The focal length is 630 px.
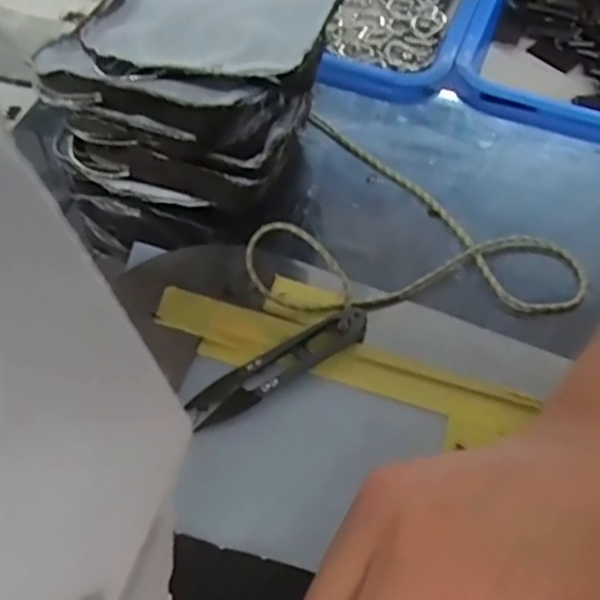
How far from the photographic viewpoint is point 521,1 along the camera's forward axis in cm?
54.7

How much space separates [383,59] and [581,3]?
0.180 meters

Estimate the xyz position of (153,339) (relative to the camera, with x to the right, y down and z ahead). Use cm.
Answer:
(-7.8, 2.1, 33.2)

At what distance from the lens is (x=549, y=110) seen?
45.1 centimetres

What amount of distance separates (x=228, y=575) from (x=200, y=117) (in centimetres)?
21.5

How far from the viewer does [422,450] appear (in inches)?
12.06

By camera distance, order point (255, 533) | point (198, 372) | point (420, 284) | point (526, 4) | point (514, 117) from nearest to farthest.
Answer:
point (255, 533)
point (198, 372)
point (420, 284)
point (514, 117)
point (526, 4)

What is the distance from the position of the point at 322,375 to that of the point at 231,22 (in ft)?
0.649

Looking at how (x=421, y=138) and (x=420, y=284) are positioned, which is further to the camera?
(x=421, y=138)

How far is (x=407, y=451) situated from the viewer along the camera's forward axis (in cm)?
30.6

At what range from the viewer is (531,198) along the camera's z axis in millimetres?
413

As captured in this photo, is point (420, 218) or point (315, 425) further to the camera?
point (420, 218)

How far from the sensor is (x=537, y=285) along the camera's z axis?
1.212ft

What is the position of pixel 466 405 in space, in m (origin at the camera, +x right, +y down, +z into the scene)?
(0.084, 0.053, 0.319)

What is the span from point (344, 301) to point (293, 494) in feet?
0.347

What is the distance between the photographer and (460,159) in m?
0.428

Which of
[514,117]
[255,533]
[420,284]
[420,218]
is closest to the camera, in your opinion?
[255,533]

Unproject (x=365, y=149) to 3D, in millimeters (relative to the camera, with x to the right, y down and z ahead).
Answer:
(44, -101, 425)

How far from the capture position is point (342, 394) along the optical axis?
1.044 ft

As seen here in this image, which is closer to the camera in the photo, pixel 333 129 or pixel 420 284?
pixel 420 284

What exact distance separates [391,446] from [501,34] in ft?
1.299

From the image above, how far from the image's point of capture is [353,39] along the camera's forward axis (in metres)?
0.518

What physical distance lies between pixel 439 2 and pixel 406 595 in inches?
20.91
